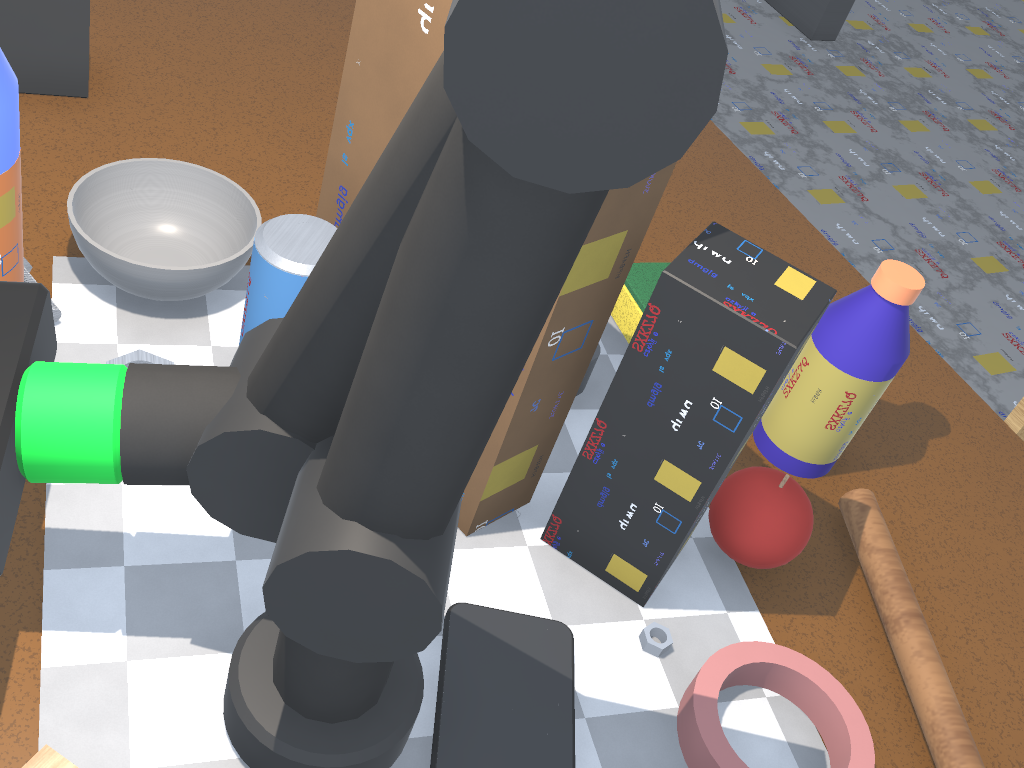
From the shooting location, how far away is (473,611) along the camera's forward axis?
60.3cm

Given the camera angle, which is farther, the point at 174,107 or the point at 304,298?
the point at 174,107

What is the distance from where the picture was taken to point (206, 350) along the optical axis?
0.704m

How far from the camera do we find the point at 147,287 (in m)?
0.684

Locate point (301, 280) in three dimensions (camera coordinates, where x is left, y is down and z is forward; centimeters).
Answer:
(11.1, -5.5, 58.1)

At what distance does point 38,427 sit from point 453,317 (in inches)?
8.47

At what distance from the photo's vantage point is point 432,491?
1.309 ft

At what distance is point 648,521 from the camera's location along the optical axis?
2.008 ft

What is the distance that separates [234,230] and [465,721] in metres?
0.383

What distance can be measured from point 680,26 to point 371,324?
0.166m

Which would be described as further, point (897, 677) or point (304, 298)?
point (897, 677)

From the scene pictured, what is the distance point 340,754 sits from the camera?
0.493 meters

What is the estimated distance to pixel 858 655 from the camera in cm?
66.9

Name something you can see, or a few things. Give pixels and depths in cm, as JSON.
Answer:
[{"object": "bowl", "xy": [163, 226], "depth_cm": 76.5}, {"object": "bottle", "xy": [840, 374], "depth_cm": 71.5}]

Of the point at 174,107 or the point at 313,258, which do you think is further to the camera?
the point at 174,107

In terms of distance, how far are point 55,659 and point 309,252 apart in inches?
9.39

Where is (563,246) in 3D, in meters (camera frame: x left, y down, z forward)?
(-0.015, -0.041, 0.329)

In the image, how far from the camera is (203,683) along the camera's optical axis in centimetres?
53.8
